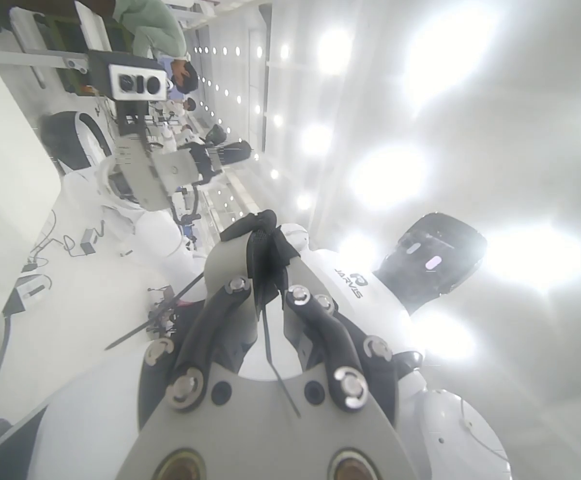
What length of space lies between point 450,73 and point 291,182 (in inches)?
134.04

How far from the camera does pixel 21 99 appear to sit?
4.670 ft

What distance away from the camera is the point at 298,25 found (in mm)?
4151

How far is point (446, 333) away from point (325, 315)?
13.145 ft

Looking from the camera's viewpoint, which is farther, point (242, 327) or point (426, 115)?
point (426, 115)

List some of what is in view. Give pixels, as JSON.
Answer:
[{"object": "zip tie", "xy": [267, 344]}]

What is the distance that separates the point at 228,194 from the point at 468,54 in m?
5.220

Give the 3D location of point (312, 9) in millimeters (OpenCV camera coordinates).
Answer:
(363, -4067, 3827)

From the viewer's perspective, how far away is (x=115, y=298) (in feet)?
7.240

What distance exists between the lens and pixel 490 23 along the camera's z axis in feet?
7.547

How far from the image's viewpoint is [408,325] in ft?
1.375

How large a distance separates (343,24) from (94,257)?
4.778 meters

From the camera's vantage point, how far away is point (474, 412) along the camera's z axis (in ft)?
1.146

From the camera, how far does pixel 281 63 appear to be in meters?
4.744

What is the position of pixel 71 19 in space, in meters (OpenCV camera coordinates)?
(-1.925, -1.930, 1.719)

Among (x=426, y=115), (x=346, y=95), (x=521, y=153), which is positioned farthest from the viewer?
(x=346, y=95)

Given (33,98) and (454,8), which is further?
(454,8)

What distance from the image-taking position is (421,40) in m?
2.790
